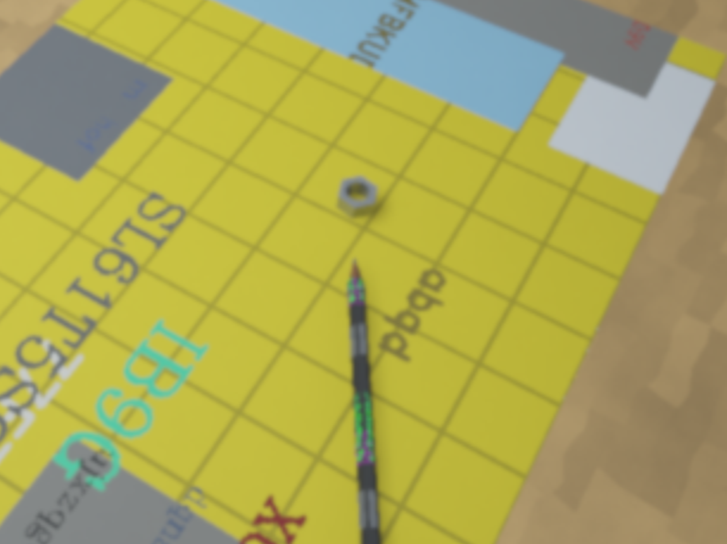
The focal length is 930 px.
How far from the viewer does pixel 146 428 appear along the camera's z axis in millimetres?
348

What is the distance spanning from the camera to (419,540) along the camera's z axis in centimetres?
34.0

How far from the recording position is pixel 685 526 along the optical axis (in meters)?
0.36

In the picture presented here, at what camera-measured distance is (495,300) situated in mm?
403

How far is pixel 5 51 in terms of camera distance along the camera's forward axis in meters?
0.45

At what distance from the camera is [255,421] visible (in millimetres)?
356

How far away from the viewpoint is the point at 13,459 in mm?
333

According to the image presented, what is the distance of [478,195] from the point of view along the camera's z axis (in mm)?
434
